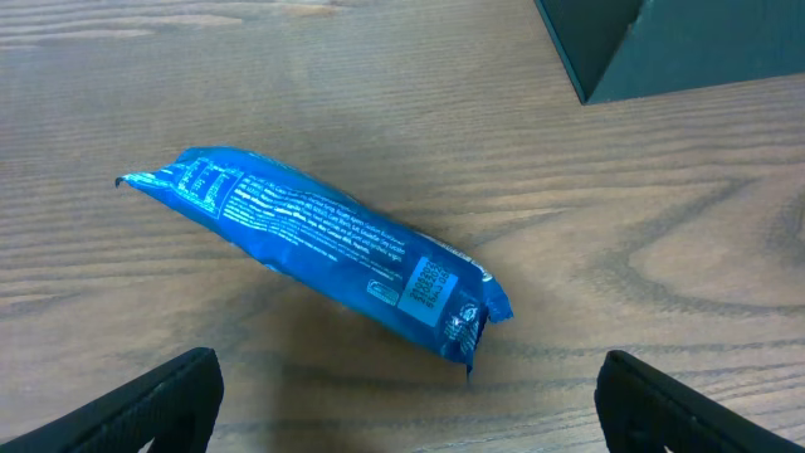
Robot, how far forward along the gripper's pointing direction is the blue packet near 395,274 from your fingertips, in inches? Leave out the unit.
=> 2.7
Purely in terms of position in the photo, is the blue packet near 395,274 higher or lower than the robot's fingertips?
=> higher
